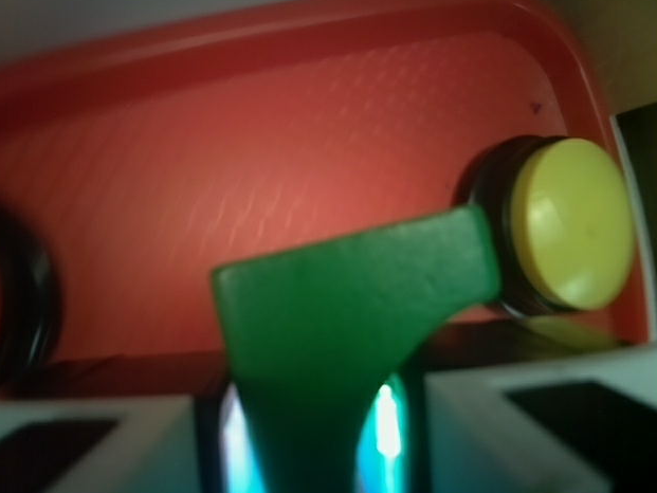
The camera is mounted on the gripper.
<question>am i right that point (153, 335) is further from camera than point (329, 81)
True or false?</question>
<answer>false</answer>
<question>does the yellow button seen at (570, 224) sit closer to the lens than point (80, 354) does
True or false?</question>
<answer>false</answer>
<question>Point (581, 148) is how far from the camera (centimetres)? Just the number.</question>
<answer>13.6</answer>
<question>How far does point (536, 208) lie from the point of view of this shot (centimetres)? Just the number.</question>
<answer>12.8</answer>
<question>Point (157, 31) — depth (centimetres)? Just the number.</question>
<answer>10.3</answer>
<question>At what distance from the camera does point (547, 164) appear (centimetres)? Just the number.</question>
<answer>13.0</answer>
